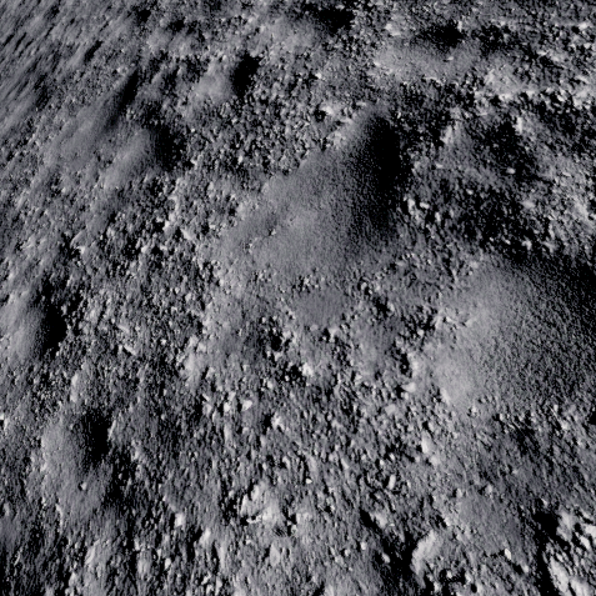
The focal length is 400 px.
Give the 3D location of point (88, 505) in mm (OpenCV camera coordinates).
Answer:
(-1354, 1340, 2380)

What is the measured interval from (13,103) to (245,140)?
620 cm

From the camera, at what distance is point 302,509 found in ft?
6.42

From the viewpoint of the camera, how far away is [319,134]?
3476mm

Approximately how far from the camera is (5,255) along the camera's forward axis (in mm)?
4478

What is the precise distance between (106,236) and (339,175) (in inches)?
92.4

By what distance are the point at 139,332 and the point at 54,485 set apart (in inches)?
47.7

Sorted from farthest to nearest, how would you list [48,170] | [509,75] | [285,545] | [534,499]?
[48,170] > [509,75] > [285,545] > [534,499]

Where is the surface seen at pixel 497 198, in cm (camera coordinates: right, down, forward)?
(117, -58, 253)

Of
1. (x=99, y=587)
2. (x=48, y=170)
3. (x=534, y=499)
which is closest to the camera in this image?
(x=534, y=499)

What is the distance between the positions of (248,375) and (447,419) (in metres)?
1.17

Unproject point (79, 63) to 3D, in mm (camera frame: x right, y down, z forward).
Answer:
(-3729, -3959, 6835)

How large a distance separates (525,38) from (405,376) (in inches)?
106

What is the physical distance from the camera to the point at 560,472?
5.62 feet

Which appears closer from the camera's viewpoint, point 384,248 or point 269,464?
point 269,464

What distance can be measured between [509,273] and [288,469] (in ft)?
5.20

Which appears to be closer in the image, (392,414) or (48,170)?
(392,414)

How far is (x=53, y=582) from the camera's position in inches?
85.9

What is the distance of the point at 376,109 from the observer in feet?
11.0

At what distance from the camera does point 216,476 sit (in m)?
2.20

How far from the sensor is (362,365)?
2261 millimetres

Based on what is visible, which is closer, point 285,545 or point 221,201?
point 285,545

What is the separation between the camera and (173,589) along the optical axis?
6.39ft
